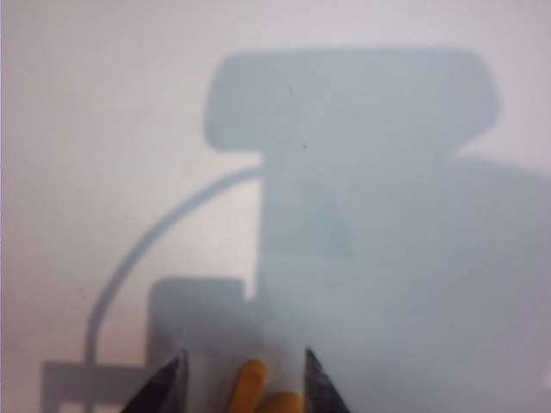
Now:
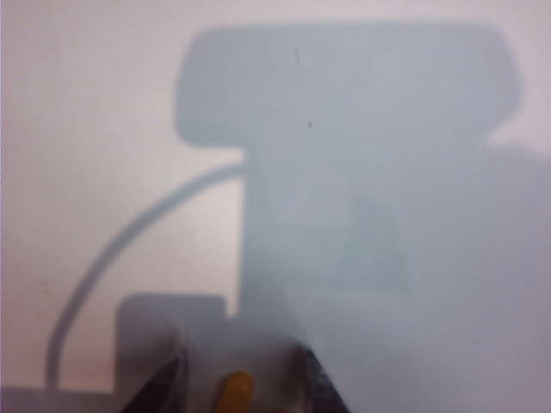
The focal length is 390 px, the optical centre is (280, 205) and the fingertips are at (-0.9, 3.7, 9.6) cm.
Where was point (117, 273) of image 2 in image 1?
[151, 259]
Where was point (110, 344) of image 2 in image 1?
[143, 323]
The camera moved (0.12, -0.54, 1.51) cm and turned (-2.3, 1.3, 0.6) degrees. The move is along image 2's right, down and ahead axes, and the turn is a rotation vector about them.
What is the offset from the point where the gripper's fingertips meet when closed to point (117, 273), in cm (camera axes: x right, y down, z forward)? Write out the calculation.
Match in image 1: (151, 259)
Lens distortion: small
Corrected for the turn = (151, 259) rotated by (2.3, -1.3, -0.6) degrees = (142, 245)
Disparity in y = 245 - 273 = -28 px
Pixels from centre = 245 - 205 = 40 px
Depth = (focal length * move down - pixels from centre * move ahead) / disparity = (390 * (-0.54) - 40 * 1.51) / (-28) = (-210.6 - 60.4) / (-28) = -271 / (-28) = 9.7 cm
Right of the camera = (x - centre x) * depth / focal length = (117 - 280) * 9.7 / 390 = -4.1 cm
Down from the camera = (y - centre y) * depth / focal length = (273 - 205) * 9.7 / 390 = 1.7 cm
From the fingertips = (right, down, depth) - fingertips = (-4.1, 1.7, 9.7) - (-0.9, 3.7, 9.6) = (-3.2, -2.0, 0.1) cm
Between the fingers? maybe
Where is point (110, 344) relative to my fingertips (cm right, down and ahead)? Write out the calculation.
Match in image 1: (143, 323)
Lens distortion: small
Corrected for the turn = (143, 323) rotated by (2.3, -1.3, -0.6) degrees = (136, 308)
Disparity in y = 308 - 344 = -36 px
Pixels from centre = 308 - 205 = 103 px
Depth = (focal length * move down - pixels from centre * move ahead) / disparity = (390 * (-0.54) - 103 * 1.51) / (-36) = (-210.6 - 155.53) / (-36) = -366.13 / (-36) = 10.2 cm
Right of the camera = (x - centre x) * depth / focal length = (110 - 280) * 10.2 / 390 = -4.4 cm
Down from the camera = (y - centre y) * depth / focal length = (344 - 205) * 10.2 / 390 = 3.6 cm
From the fingertips = (right, down, depth) - fingertips = (-4.4, 3.6, 10.2) - (-0.9, 3.7, 9.6) = (-3.5, -0.1, 0.6) cm
Between the fingers? maybe
